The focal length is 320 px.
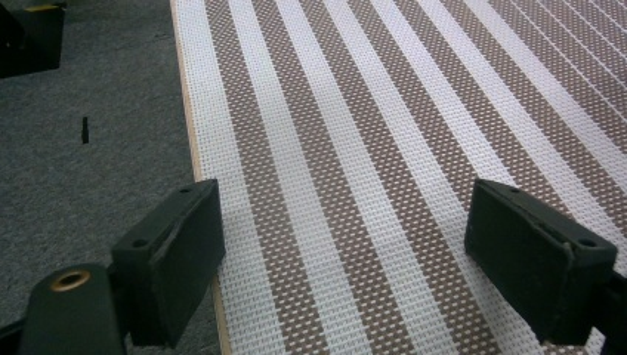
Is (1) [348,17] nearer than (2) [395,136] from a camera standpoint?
No

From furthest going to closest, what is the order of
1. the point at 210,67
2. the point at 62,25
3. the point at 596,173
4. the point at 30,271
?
the point at 62,25 > the point at 30,271 > the point at 210,67 > the point at 596,173

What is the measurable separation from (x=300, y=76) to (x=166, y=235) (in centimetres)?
9.5

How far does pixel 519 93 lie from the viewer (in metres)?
0.133

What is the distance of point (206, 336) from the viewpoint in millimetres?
656

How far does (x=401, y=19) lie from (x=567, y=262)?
0.436 ft

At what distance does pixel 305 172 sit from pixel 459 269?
59 mm

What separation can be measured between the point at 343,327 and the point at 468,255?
0.149 ft

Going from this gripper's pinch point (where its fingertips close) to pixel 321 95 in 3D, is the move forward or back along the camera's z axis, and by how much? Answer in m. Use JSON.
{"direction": "forward", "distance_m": 0.019}

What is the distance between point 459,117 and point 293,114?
0.216 feet

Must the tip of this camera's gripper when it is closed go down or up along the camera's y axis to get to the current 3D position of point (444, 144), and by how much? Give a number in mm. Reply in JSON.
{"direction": "up", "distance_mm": 20}

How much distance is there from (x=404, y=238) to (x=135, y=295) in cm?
7.7

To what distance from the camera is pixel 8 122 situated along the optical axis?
0.932 m

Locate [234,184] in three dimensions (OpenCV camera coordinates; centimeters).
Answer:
(-2.8, 0.2, 11.3)

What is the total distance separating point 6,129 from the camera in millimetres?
919

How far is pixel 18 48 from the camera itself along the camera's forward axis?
3.453 feet

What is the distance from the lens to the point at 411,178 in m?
0.114

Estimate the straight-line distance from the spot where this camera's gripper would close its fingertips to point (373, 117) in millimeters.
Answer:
37

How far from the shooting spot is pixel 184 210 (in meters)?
0.072

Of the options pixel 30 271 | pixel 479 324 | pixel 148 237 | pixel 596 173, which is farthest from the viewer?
pixel 30 271

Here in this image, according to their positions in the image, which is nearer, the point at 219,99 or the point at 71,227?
the point at 219,99

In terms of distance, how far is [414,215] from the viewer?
108mm

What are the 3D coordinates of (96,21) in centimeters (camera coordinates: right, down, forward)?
(-78.2, -56.1, 114.3)

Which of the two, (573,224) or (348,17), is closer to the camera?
(573,224)

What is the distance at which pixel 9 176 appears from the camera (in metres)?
0.846

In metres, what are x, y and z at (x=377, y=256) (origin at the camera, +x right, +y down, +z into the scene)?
(0.020, 0.025, 0.101)

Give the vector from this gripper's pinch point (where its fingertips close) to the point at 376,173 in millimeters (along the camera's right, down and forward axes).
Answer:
(13, -9, 2)
